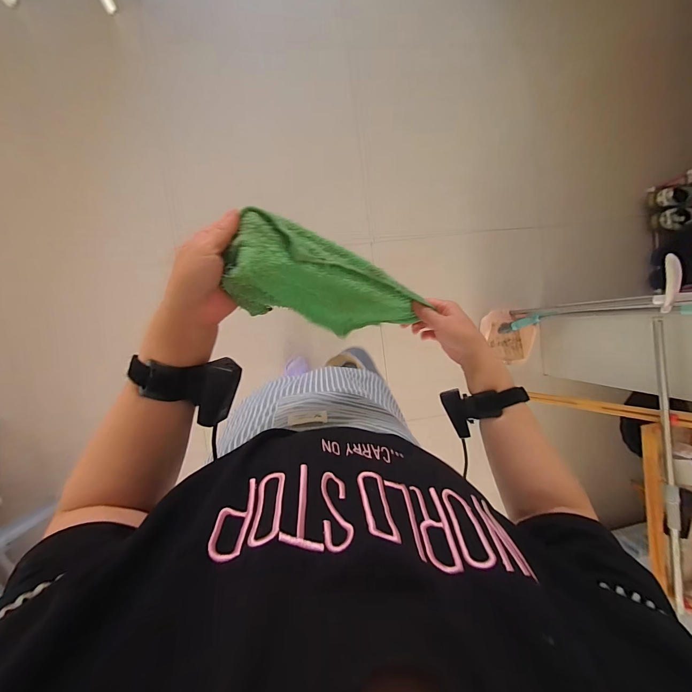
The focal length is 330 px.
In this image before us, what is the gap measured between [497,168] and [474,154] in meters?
0.153

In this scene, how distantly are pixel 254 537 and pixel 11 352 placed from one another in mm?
1607

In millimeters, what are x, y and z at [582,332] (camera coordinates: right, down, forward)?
(871, -50, 1226)

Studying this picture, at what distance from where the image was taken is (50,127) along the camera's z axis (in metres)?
1.284

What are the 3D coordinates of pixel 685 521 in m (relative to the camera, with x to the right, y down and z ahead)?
(0.991, 0.511, 0.971)

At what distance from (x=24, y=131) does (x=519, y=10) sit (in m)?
2.129

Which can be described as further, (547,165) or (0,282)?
(547,165)

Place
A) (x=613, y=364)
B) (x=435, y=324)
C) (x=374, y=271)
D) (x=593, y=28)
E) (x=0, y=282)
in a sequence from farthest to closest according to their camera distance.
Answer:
(x=593, y=28) → (x=0, y=282) → (x=613, y=364) → (x=435, y=324) → (x=374, y=271)

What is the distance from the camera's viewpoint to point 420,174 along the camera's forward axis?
201.2 centimetres

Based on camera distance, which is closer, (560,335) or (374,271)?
(374,271)

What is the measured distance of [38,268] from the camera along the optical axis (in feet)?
4.343

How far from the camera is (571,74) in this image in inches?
61.74

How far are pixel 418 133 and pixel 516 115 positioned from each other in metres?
0.505

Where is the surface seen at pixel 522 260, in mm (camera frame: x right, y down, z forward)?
(826, -400, 1559)

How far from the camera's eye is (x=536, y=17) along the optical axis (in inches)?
59.34

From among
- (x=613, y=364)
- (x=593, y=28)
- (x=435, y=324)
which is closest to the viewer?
(x=435, y=324)

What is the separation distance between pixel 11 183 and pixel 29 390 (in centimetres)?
78.6

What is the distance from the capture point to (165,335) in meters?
0.320

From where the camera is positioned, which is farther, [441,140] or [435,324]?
[441,140]

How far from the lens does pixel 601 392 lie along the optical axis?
60.24 inches

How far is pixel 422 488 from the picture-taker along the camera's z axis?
0.299m

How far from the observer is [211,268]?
323mm

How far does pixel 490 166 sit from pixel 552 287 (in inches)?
32.87
